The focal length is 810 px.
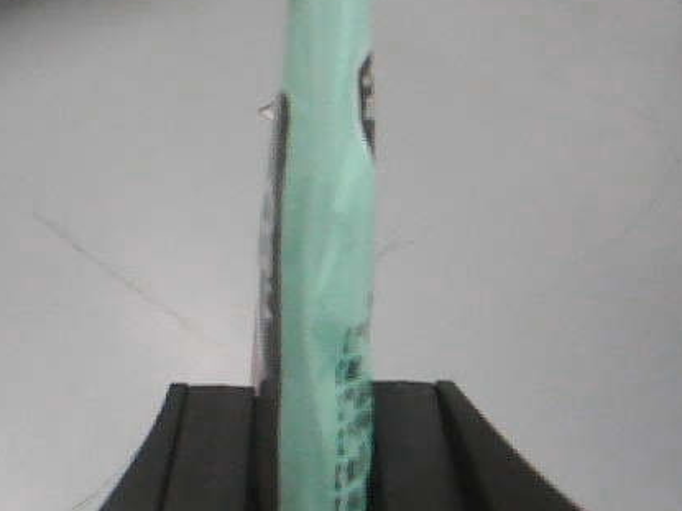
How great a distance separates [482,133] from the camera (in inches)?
77.55

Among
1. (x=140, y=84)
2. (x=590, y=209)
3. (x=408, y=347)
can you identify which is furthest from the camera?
(x=140, y=84)

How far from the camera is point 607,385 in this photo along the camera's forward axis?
56.57 inches

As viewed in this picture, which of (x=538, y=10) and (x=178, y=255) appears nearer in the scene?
(x=178, y=255)

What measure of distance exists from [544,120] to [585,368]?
2.604 feet

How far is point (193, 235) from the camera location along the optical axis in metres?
1.602

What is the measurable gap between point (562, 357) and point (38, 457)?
894mm

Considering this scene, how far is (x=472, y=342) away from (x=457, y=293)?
0.121 meters

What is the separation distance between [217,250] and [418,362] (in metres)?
0.449

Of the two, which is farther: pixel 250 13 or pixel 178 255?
pixel 250 13

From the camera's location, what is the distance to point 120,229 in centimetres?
159.7

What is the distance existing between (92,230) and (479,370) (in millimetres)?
786

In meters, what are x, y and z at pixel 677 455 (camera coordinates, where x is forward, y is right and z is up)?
(1.347, 0.539, -0.321)

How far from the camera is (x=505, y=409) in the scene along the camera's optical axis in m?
1.376

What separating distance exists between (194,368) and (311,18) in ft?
4.314

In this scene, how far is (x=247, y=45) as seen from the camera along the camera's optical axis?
2.178 meters

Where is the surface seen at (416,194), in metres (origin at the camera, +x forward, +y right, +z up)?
(1.775, 0.165, 0.133)

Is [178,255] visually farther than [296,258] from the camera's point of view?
Yes

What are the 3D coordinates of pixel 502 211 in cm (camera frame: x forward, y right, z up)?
(176.2, 34.7, 9.6)

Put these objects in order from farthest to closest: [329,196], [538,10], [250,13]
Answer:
[538,10], [250,13], [329,196]

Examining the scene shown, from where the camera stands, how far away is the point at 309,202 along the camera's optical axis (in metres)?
0.092

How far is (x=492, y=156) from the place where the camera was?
75.02 inches

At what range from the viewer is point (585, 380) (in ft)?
4.728
